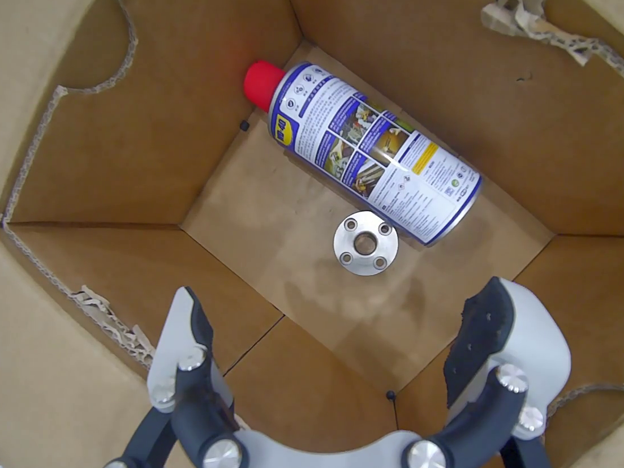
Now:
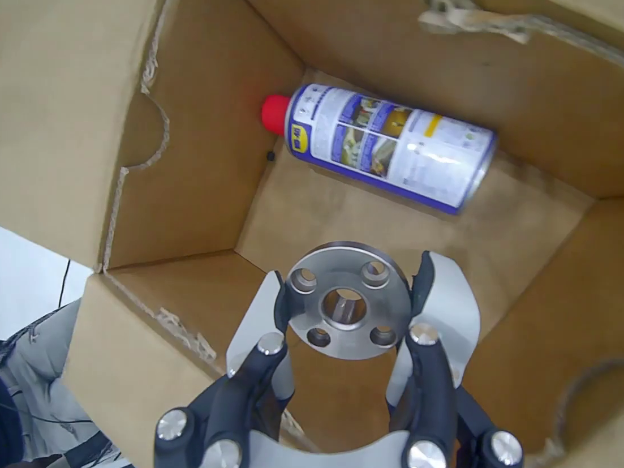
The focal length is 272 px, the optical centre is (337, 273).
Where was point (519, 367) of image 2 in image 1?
hidden
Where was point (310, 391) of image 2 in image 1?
[272, 404]
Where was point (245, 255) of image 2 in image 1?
[193, 235]
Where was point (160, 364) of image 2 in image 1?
[74, 362]
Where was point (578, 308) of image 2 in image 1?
hidden
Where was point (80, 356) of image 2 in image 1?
out of view
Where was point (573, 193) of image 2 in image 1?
[539, 225]
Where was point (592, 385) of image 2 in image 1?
[577, 407]
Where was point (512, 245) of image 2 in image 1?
[481, 265]
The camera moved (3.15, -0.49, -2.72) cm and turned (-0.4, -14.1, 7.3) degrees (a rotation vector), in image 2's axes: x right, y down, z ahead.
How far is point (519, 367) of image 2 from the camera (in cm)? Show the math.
Same point in image 1: hidden, so can't triangulate
Depth: about 17.8 cm
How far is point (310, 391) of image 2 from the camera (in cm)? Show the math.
Same point in image 1: (272, 404)
Lens distortion: small
Without the rotation = (272, 404) rotated by (0.4, 14.1, -7.3) degrees = (357, 402)
Disparity in x = 357 - 310 = 47 px
Pixels from centre = 357 - 337 = 20 px
Depth = (focal length * move right - pixels from centre * move ahead) / disparity = (272 * 3.15 - 20 * (-2.72)) / 47 = (856.8 - (-54.4)) / 47 = 911.2 / 47 = 19.4 cm
